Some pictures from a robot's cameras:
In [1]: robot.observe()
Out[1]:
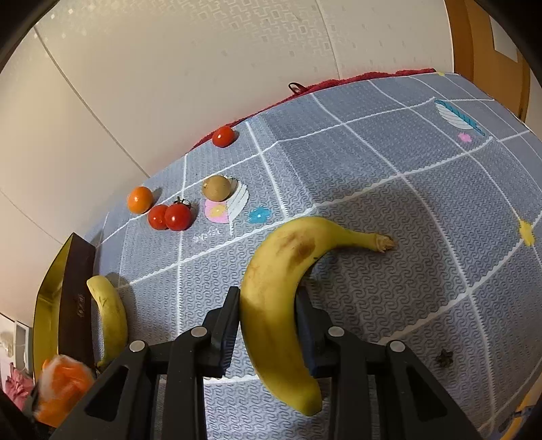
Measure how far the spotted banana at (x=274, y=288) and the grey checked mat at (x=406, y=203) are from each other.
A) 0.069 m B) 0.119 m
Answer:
B
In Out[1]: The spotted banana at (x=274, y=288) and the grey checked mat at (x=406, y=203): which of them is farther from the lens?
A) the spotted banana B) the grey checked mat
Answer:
B
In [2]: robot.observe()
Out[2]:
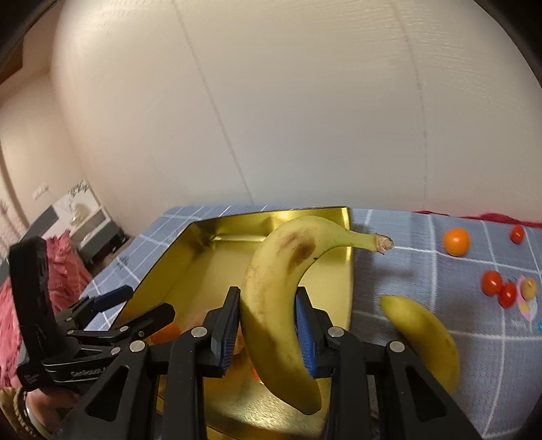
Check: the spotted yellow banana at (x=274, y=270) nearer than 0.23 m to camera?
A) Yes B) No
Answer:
A
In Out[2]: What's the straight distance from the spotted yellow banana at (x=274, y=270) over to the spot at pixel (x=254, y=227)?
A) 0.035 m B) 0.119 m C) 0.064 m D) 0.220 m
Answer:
D
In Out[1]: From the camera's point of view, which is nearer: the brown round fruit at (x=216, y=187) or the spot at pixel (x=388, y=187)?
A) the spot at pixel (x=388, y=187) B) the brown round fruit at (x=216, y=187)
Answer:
A
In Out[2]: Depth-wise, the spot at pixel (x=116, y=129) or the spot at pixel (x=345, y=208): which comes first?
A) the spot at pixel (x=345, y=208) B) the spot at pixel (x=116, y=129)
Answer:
A
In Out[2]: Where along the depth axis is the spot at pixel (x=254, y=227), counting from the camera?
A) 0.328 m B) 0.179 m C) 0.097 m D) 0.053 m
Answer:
A
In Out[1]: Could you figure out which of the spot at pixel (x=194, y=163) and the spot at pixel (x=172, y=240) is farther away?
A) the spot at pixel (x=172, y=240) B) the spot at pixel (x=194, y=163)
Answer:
B
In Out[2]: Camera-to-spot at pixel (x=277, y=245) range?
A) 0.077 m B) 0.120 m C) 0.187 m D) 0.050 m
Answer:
B
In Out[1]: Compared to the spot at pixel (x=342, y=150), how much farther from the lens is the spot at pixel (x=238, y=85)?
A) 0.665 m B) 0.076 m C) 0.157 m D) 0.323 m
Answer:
B
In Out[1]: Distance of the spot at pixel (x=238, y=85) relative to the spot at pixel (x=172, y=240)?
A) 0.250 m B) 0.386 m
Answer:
A
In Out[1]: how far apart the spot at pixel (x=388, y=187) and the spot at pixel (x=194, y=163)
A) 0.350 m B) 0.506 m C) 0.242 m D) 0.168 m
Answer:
C
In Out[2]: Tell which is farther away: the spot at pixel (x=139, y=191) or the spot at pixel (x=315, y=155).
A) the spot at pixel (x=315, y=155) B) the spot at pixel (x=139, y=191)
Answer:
B
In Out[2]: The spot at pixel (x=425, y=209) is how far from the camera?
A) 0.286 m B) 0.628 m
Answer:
A
